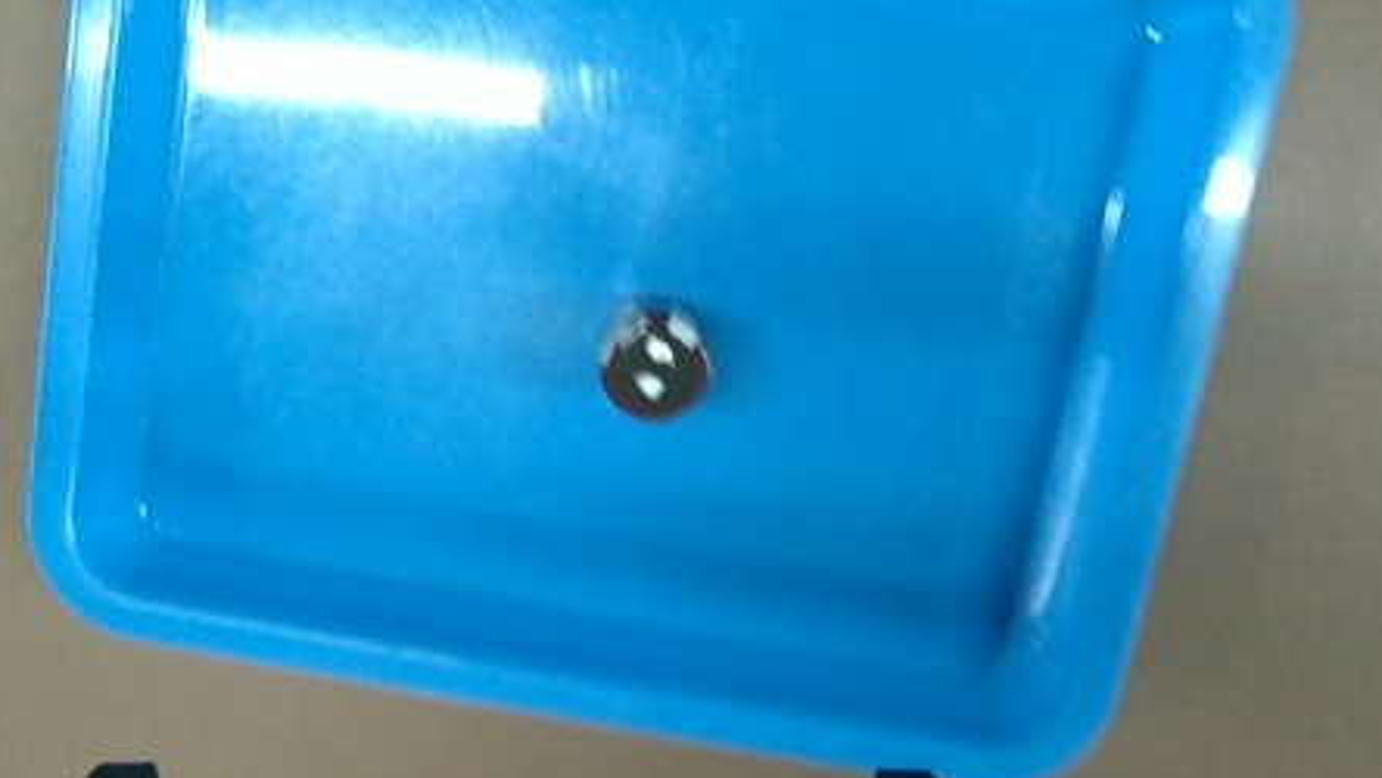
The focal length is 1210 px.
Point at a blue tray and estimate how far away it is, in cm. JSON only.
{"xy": [468, 63], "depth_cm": 36.2}
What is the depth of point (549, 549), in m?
0.39
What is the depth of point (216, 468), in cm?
38.8
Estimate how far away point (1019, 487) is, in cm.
37.9
